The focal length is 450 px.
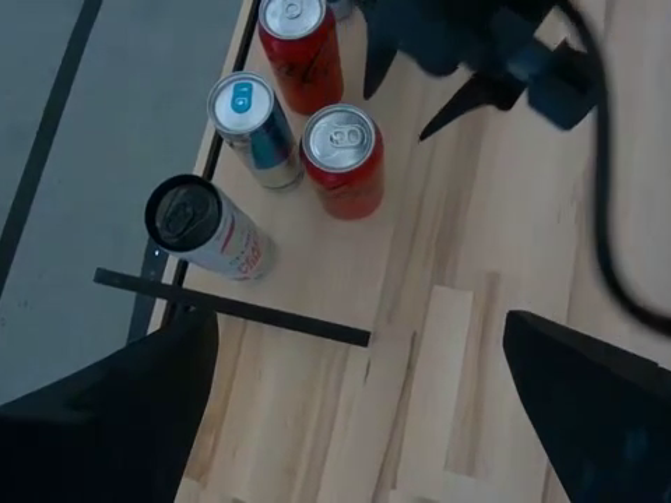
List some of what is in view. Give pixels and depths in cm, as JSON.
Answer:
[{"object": "white can", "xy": [201, 227], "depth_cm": 29.9}]

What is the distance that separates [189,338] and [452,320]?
408mm

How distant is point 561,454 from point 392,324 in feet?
1.255

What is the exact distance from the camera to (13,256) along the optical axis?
57.03 inches

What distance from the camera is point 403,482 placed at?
436 mm

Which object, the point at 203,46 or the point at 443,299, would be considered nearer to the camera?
the point at 443,299

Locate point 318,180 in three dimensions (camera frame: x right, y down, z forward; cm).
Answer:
(-1.3, -5.3, 34.3)

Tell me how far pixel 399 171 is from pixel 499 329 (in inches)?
7.43

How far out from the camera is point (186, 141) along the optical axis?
146.9 centimetres

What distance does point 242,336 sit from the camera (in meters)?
0.482

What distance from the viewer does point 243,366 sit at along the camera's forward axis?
1.559ft

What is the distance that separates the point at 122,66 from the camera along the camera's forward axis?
5.117 ft

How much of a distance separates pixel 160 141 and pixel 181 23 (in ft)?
1.470

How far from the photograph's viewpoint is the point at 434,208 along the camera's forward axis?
488 millimetres

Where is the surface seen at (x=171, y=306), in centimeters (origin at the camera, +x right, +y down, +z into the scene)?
(-17.7, 6.0, 48.6)

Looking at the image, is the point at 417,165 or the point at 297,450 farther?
the point at 417,165

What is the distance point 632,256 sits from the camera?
1.496ft

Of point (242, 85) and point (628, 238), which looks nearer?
point (242, 85)
